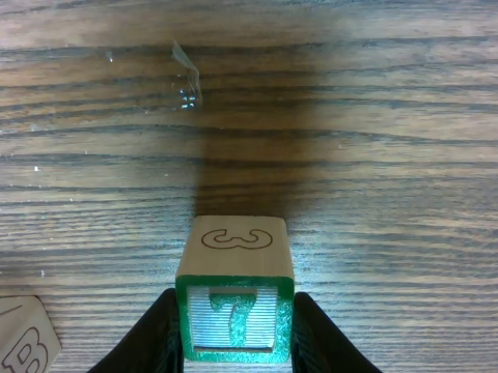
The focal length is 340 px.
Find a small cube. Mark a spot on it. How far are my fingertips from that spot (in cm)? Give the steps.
Where the fingertips would meet: pixel (245, 308), depth: about 9.5 cm
Small cube: pixel (233, 281), depth: about 8.2 cm
Forward = object depth - fingertip depth = 8.2 - 9.5 = -1.3 cm
Right of the fingertips: about -0.3 cm
Down from the fingertips: about -1.1 cm
Distance = sqrt(forward^2 + right^2 + down^2) = sqrt((-1.3)^2 + (-0.3)^2 + (-1.1)^2) = 1.7 cm
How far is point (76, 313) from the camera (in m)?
0.13
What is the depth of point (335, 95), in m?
0.09
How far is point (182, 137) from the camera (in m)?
0.10
